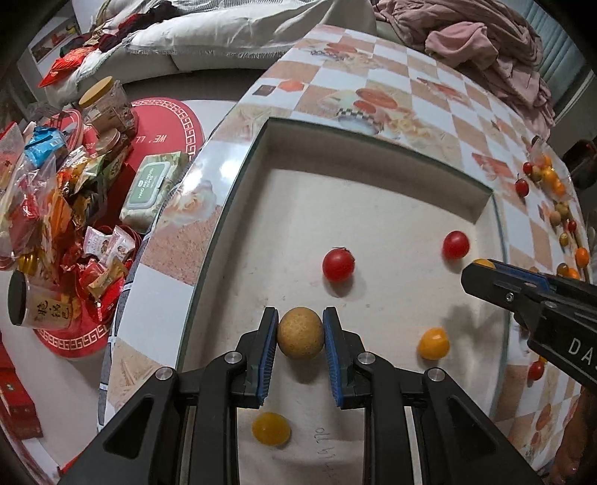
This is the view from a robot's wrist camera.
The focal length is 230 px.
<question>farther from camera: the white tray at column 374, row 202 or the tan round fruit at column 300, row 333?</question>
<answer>the white tray</answer>
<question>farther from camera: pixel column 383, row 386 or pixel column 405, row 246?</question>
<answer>pixel column 405, row 246</answer>
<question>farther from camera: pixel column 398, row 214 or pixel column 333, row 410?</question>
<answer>pixel column 398, row 214</answer>
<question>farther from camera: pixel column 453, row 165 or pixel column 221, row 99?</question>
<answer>pixel column 221, row 99</answer>
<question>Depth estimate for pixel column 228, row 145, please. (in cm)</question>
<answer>18.5 centimeters</answer>
